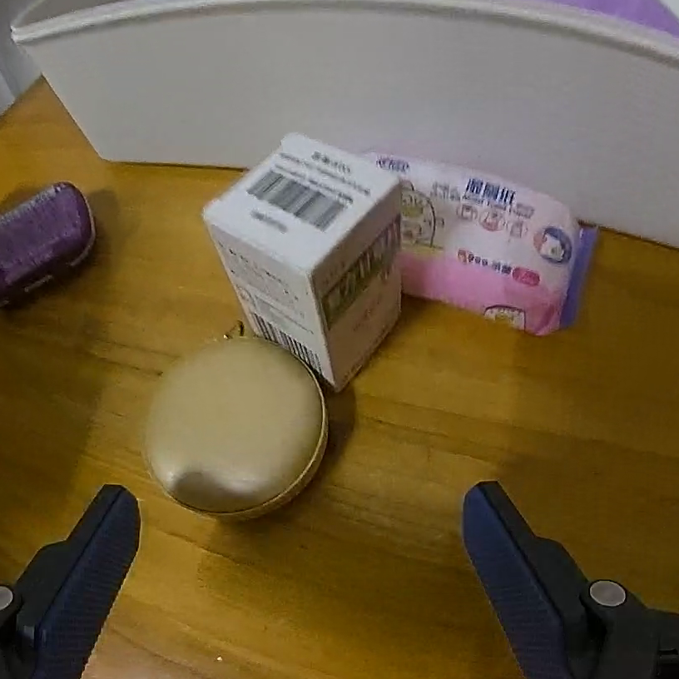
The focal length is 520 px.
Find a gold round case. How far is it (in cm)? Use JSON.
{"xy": [236, 443], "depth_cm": 14.2}
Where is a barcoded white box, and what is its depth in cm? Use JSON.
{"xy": [309, 258], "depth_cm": 11.6}
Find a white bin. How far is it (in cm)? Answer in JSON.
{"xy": [422, 108], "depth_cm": 15.3}
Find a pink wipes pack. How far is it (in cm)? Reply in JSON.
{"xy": [497, 258], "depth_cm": 15.6}
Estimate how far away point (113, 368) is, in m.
0.183
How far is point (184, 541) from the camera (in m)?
0.148
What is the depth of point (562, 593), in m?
0.069
